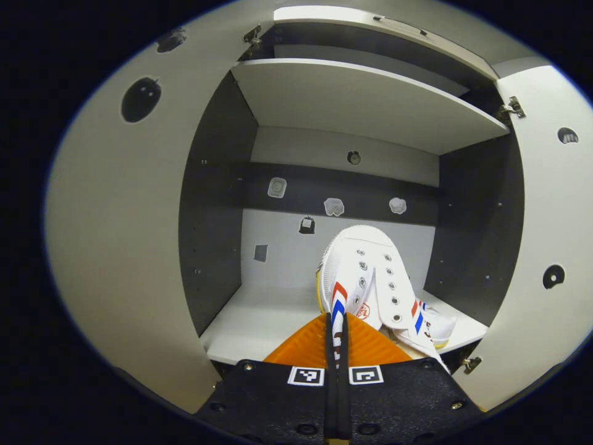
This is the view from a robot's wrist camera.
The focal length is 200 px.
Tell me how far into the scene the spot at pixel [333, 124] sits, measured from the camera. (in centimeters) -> 37.7
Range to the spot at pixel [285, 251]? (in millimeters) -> 437
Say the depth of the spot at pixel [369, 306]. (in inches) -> 5.7
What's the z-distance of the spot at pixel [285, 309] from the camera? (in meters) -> 0.350
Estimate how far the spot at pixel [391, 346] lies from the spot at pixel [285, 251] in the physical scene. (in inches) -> 14.5
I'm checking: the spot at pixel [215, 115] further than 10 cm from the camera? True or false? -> True
